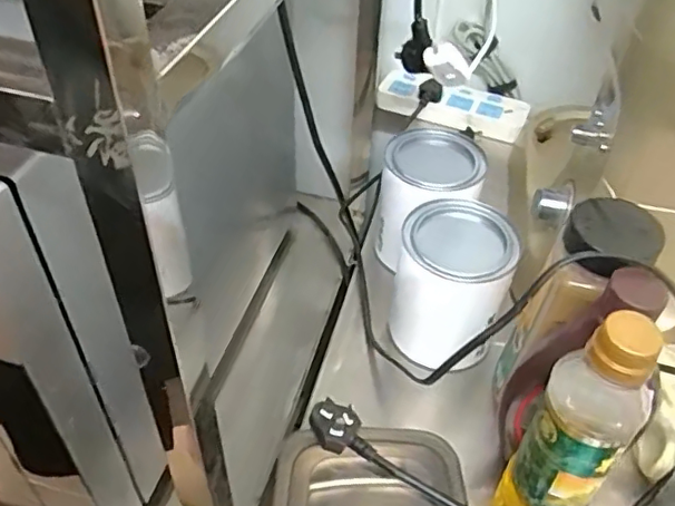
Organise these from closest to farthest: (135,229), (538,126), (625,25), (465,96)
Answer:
(135,229) → (625,25) → (538,126) → (465,96)

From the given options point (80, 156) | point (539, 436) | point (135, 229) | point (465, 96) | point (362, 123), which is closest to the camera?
point (80, 156)

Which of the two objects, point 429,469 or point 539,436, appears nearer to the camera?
point 539,436

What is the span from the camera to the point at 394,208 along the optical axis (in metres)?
0.60

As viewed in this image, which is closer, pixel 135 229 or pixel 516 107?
pixel 135 229

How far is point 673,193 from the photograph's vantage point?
476 mm

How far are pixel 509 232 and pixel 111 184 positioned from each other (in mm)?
347

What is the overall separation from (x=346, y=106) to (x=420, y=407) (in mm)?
505

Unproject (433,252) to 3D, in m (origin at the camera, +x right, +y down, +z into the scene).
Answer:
(0.079, 0.000, 0.506)

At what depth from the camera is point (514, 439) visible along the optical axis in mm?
465

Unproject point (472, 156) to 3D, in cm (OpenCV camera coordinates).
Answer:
(13.3, -9.4, 60.1)

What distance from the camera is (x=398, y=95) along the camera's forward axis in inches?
33.92

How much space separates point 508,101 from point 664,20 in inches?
17.68

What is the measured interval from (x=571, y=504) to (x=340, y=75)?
671mm

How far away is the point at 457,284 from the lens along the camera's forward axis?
484 mm

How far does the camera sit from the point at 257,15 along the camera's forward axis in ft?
2.89

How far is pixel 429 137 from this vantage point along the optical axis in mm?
628

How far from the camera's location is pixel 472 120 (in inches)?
32.10

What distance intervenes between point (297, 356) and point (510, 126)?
1.366 ft

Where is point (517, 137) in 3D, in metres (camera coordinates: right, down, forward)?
(0.241, -0.154, 0.817)

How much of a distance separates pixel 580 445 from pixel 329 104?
0.68m

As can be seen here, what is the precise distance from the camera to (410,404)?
0.58 metres

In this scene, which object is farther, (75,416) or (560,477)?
(75,416)
